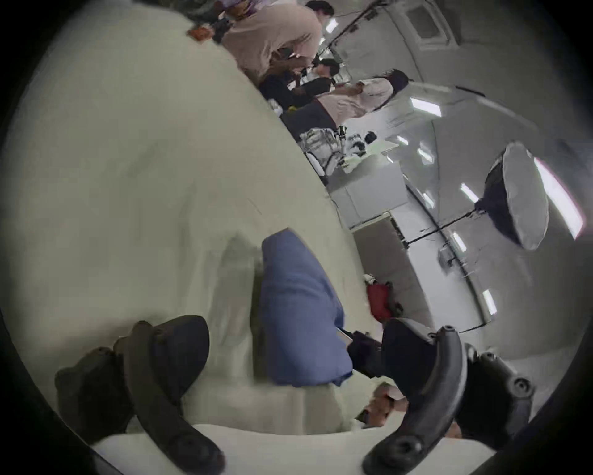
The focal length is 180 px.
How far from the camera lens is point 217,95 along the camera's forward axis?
0.841ft

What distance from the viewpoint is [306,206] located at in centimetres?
50.4

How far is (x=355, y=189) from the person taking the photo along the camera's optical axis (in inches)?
126.81

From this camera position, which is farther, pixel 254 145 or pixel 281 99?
pixel 281 99

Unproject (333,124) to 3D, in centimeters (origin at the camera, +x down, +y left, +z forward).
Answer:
(-84.3, -27.1, 111.1)

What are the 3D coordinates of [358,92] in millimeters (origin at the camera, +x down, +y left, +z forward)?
(-1025, -434, 911)

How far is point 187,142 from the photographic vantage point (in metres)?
0.157

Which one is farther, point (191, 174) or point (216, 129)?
point (216, 129)

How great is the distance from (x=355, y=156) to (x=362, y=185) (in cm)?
61.8

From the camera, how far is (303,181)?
0.600 m

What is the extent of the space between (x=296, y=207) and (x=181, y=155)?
0.293 meters

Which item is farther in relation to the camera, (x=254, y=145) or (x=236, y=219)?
(x=254, y=145)

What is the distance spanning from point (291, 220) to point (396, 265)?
42.65 inches

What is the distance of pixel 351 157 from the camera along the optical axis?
2872mm

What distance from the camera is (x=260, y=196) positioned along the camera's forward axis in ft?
0.899

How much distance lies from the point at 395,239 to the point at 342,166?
2390mm

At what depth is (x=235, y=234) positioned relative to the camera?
190 mm
